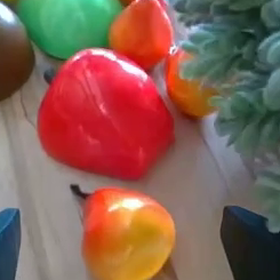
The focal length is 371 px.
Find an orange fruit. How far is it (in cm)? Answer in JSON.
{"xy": [127, 238], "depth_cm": 11.4}
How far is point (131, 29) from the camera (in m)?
0.169
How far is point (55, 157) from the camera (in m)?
0.158
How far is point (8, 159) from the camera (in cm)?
16.3
